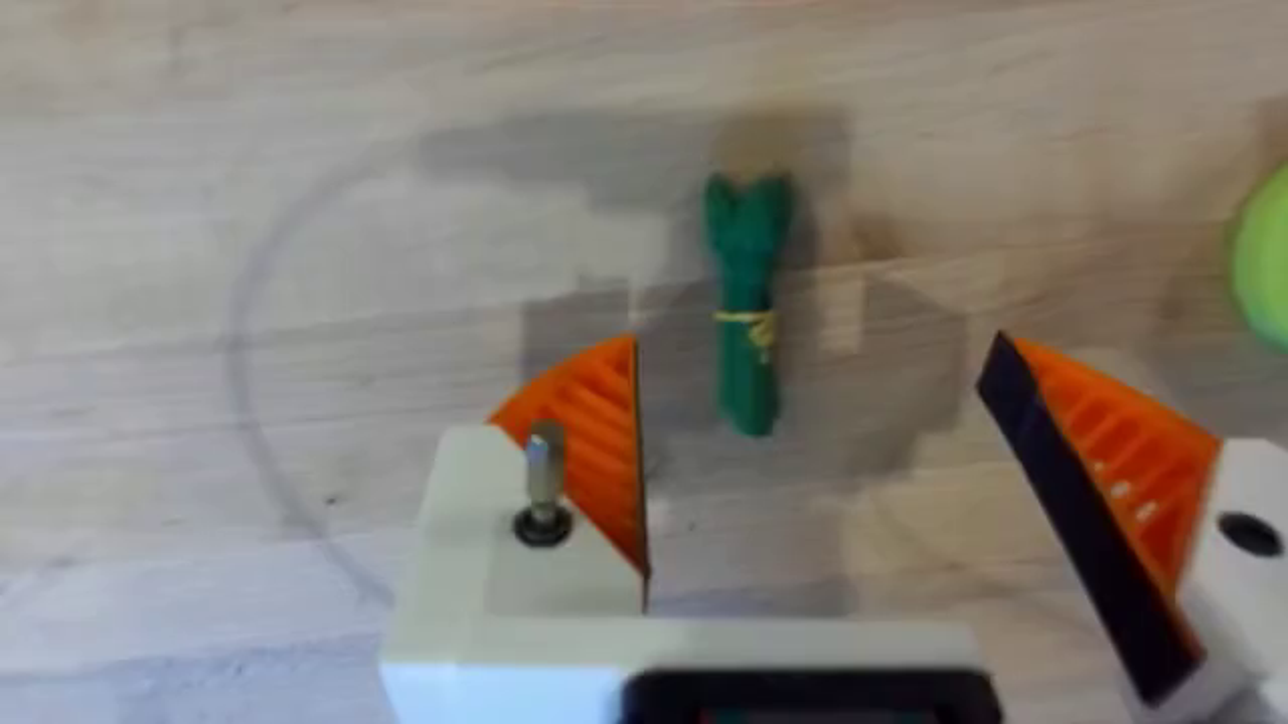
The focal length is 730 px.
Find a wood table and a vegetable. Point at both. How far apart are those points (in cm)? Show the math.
Wood table: pixel (244, 242), depth ≈ 28.7 cm
Vegetable: pixel (745, 300), depth ≈ 27.9 cm
Difference in the image plane ≈ 19.6 cm
Depth difference = 28.7 - 27.9 = 0.8 cm
Distance = √(difference in the image plane² + depth difference²) = √(19.6² + 0.8²) = 19.6 cm
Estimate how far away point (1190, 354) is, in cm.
30.3
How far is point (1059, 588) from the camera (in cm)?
31.4
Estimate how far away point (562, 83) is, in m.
0.28
